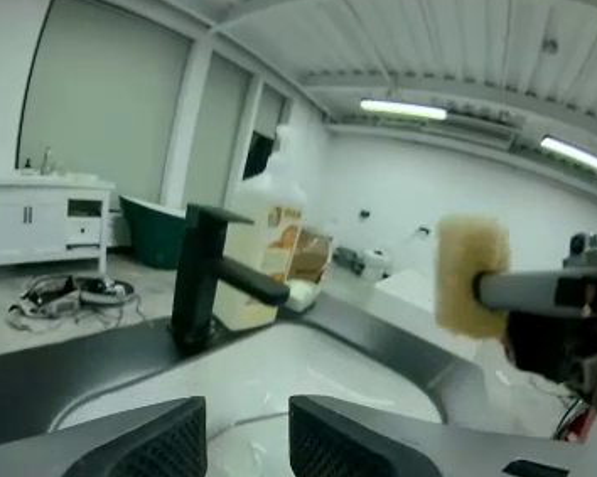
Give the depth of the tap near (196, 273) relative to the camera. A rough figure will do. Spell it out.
Eleven inches.
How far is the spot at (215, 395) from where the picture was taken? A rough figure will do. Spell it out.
Thirteen inches.
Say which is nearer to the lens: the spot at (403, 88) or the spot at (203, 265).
The spot at (203, 265).
